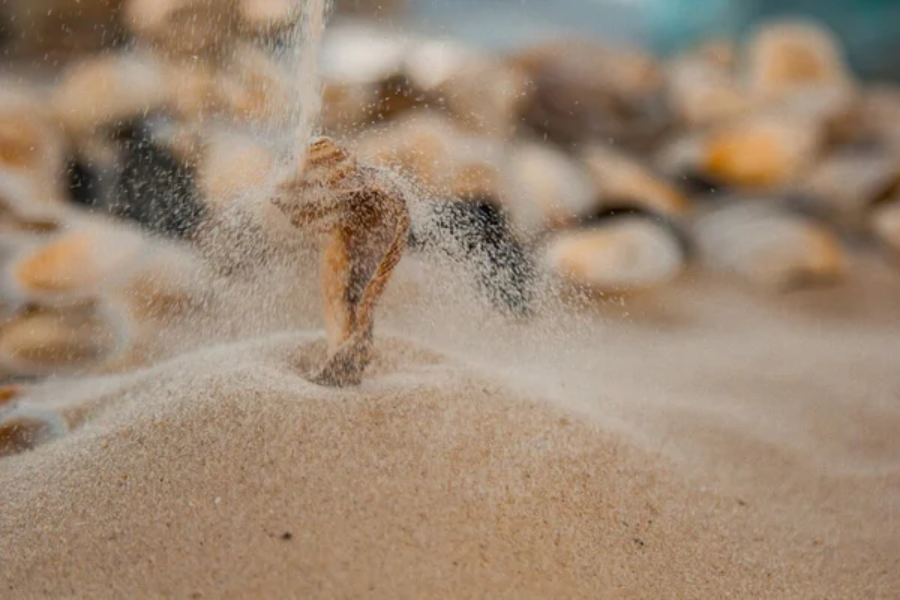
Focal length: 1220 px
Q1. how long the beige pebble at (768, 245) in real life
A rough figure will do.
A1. 0.03 meters

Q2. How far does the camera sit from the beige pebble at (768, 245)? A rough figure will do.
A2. 0.24 meters

